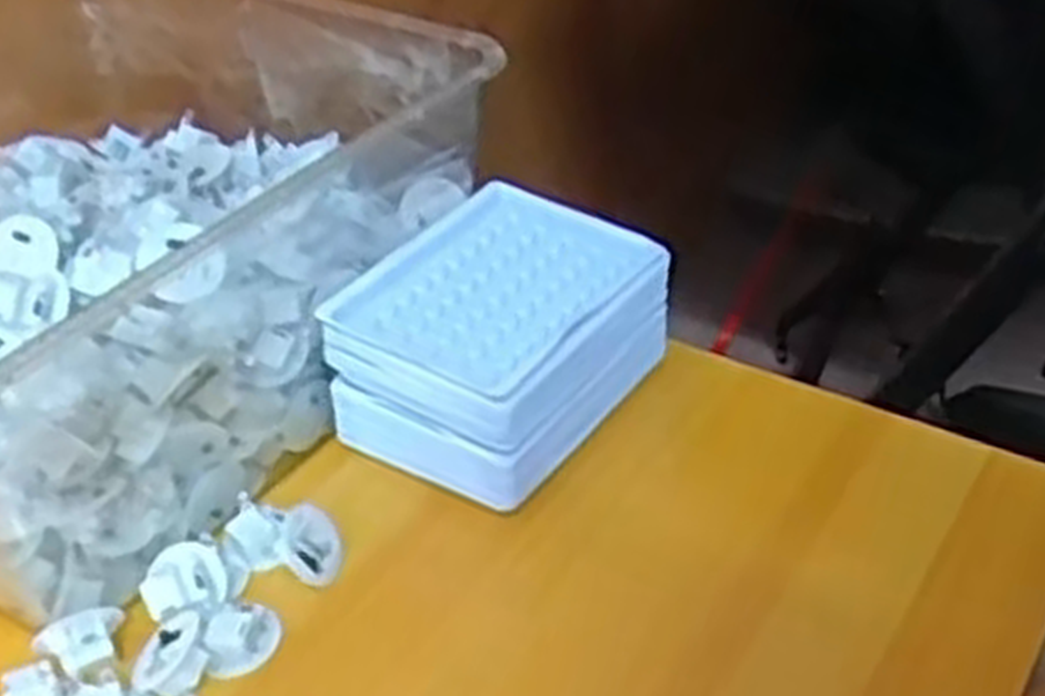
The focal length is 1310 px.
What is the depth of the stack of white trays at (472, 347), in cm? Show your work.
Edge pixels: (367, 457), (604, 219)
True span: about 15.2 cm
Span in the image = sqrt((604 - 367)^2 + (457 - 219)^2) = 336 px
Distance = focal length * true span / span in the image = 1310 * 15.2 / 336 = 59.3 cm
